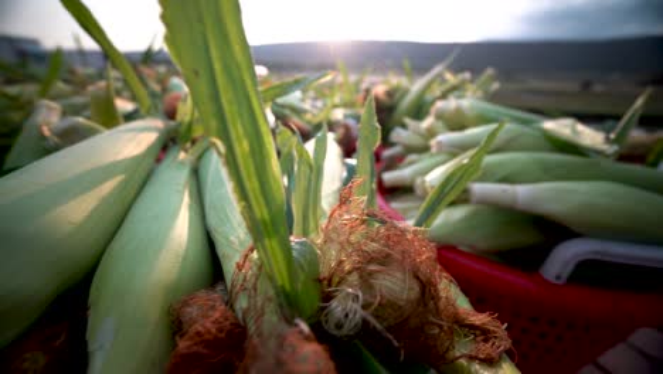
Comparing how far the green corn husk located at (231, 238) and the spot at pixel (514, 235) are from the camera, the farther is the spot at pixel (514, 235).
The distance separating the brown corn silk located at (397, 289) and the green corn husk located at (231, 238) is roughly 0.150 metres.
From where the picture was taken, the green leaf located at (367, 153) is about 0.351 metres away.
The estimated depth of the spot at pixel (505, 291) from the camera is 0.452 metres.
